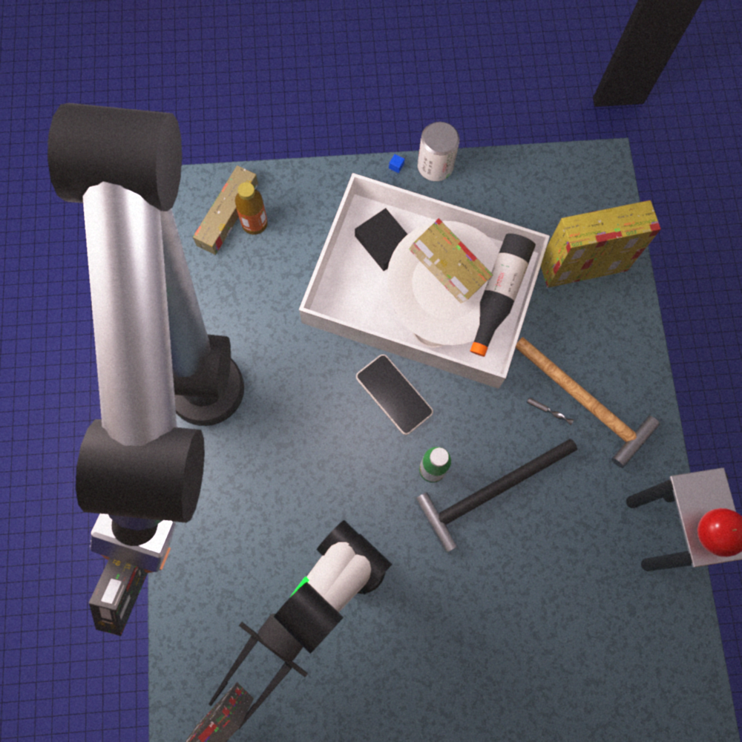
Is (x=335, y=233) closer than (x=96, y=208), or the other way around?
(x=96, y=208)

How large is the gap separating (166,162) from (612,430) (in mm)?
987

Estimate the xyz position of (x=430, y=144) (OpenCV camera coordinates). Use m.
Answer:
(0.115, -0.438, 1.607)

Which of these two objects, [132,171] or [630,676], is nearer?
[132,171]

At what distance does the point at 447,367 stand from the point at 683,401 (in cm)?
115.8

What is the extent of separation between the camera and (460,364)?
60.24 inches

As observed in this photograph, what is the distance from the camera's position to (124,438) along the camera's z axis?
93.0 centimetres

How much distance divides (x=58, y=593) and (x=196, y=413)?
3.403 feet

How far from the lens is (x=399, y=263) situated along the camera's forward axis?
5.148ft

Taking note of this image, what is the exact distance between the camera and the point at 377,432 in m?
1.56

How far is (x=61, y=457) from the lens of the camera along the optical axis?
2356 millimetres

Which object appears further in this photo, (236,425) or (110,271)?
(236,425)

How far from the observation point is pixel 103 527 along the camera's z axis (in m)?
1.07

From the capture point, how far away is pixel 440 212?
164.4 cm

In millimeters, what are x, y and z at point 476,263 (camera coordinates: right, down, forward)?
(191, -195, 1506)

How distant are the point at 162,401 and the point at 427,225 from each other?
0.79 metres

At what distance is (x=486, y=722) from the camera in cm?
142.4
